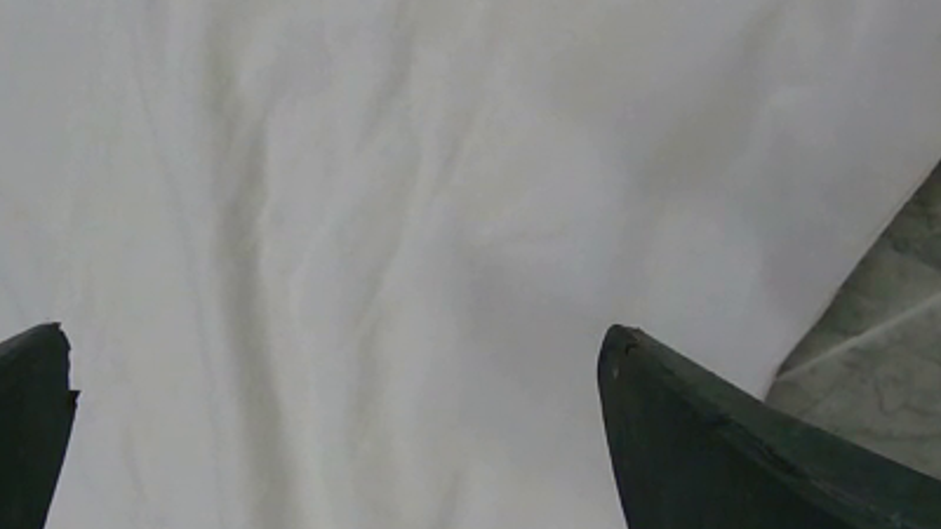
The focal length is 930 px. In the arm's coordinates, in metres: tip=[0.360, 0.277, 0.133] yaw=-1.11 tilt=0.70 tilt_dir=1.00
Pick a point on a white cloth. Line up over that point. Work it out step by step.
White cloth: at (339, 41)
Spot straight below the gripper: (520, 193)
Error right in the picture ~ -0.051 m
Error up in the picture ~ 0.039 m
Picture right, in the arm's axes = (cos(yaw), sin(yaw)) = (cos(-1.11), sin(-1.11)) = (0.445, -0.896)
Picture up, in the arm's axes = (-sin(yaw), cos(yaw)) = (0.896, 0.445)
Move = error right * picture right + error up * picture up = -0.051 * (0.445, -0.896) + 0.039 * (0.896, 0.445) = (0.012, 0.063) m
Goal = tip + move = (0.360, 0.277) + (0.012, 0.063) = (0.372, 0.340) m
Length of the move = sqrt(0.012**2 + 0.063**2) = 0.064 m
Lined up before the move (within 0.02 m)? 0.064 >= 0.02, so no
